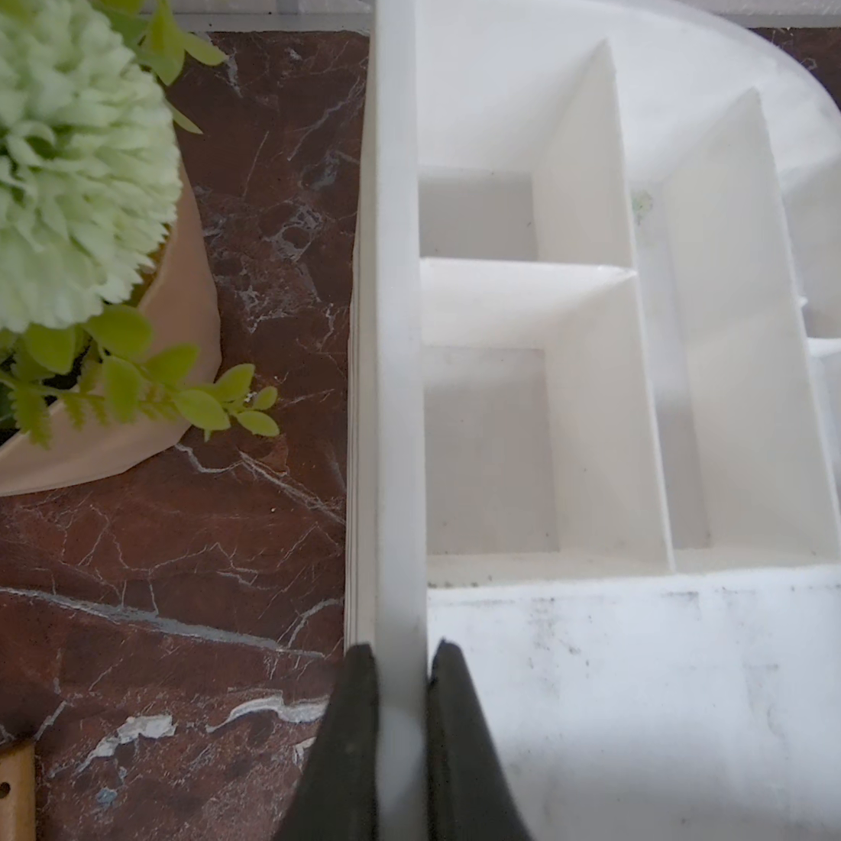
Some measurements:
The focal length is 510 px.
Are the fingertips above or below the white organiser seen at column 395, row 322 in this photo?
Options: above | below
below
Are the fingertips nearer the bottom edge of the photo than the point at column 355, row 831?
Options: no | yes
no
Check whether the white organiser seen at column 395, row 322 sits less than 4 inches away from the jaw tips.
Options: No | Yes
Yes
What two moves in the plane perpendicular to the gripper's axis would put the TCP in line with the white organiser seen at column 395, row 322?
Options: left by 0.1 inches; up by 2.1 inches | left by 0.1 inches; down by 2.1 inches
left by 0.1 inches; up by 2.1 inches
